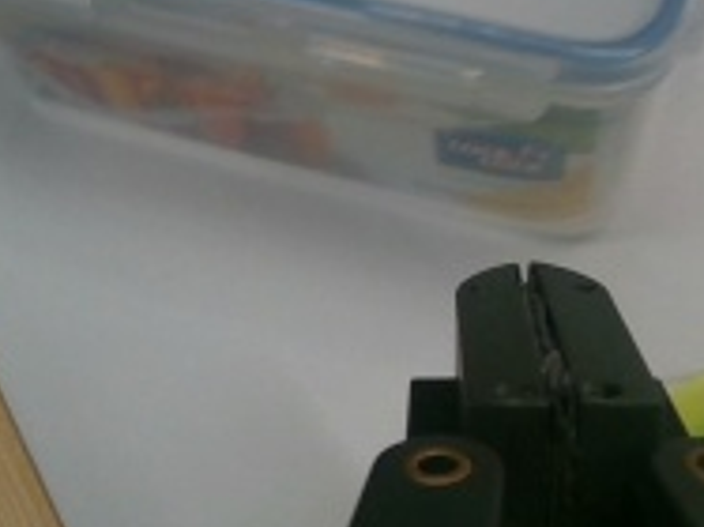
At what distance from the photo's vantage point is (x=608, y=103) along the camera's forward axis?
0.497 feet

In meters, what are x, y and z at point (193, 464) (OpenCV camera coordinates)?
(-0.035, 0.045, 0.188)

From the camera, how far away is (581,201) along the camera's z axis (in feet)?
0.627

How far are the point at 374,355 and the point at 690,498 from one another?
0.132 metres

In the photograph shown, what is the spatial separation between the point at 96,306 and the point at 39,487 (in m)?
0.046

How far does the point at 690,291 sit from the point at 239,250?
0.114 m

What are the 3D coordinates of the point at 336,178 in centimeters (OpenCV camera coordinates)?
(-0.3, -2.2, 21.8)

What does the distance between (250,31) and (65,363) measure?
93 mm

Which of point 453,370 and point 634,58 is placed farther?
point 453,370

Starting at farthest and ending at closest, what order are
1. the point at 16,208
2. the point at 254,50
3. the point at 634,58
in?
the point at 16,208, the point at 254,50, the point at 634,58

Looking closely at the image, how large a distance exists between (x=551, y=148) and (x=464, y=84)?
0.028 metres

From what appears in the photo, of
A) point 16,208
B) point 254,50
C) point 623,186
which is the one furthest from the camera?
point 16,208

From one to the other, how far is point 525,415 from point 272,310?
132mm

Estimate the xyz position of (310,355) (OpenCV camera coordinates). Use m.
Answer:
(-0.009, 0.022, 0.197)

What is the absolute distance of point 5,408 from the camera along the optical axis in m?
0.203

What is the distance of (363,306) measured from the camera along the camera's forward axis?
20.2 cm

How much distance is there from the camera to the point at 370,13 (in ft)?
0.519

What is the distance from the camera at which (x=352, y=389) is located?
0.625 feet

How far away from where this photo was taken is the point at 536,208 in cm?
19.6

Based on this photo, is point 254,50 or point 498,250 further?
point 498,250

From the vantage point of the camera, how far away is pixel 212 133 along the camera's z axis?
22.3cm

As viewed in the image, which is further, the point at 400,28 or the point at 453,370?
the point at 453,370

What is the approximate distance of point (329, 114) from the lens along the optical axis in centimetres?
19.1
